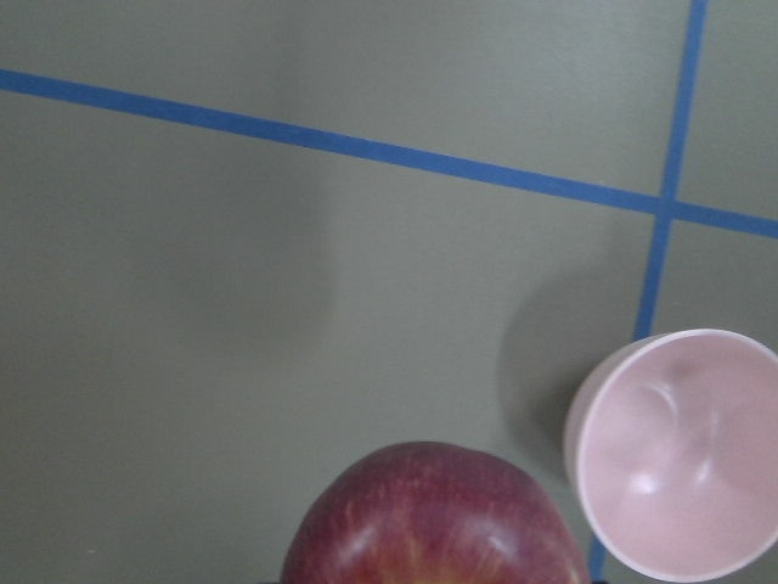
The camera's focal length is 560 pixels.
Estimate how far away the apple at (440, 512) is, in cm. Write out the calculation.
Real span ≈ 6.2 cm
Opposite edges: (308, 512), (557, 512)
Span in pixels = 557 - 308 = 249 px
Depth = focal length · real span / span in pixels = 560 · 6.2 / 249 = 13.9 cm
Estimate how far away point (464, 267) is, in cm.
30.9
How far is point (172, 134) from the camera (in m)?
0.291
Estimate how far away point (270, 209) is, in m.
0.298
